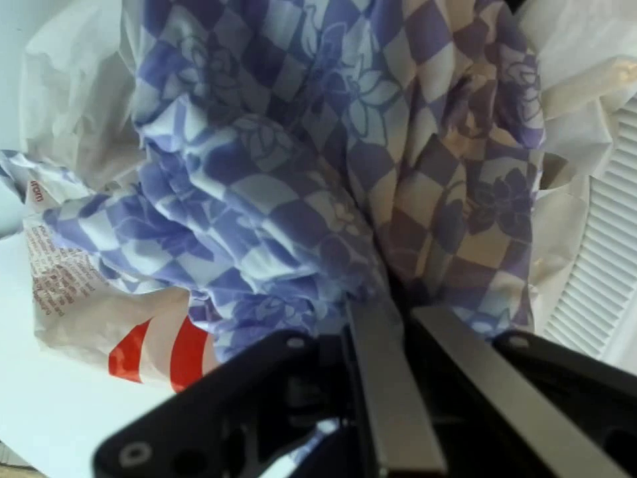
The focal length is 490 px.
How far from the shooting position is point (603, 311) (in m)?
0.282

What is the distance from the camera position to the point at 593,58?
0.229 metres

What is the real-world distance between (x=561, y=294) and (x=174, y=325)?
250 millimetres

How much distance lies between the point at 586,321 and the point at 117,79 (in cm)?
29.5

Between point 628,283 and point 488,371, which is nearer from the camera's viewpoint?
point 488,371

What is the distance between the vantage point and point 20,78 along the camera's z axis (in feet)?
0.915

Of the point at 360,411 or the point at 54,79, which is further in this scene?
the point at 54,79

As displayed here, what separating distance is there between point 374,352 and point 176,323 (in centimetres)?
25.1

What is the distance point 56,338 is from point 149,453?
293mm

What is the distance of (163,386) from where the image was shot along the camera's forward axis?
0.324 metres

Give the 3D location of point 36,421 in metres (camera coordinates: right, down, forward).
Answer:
(-0.245, 0.159, 0.405)

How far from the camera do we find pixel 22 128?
0.884 feet

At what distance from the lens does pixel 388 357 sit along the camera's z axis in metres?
0.106

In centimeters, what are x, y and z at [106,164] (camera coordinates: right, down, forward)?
(-11.8, -4.1, 26.3)

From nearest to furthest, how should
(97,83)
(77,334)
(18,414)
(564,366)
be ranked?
(564,366)
(97,83)
(77,334)
(18,414)

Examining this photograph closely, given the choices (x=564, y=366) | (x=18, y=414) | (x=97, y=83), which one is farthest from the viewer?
(x=18, y=414)

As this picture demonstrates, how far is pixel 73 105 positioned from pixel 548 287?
29.2 cm

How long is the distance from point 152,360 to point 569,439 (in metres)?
0.289

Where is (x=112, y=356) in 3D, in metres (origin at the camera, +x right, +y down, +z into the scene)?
(-0.141, 0.081, 0.324)

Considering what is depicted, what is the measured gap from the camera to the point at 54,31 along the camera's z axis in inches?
9.52

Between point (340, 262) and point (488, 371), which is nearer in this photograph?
point (488, 371)

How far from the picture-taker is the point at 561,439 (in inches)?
3.20

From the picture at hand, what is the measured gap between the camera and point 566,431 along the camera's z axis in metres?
0.084
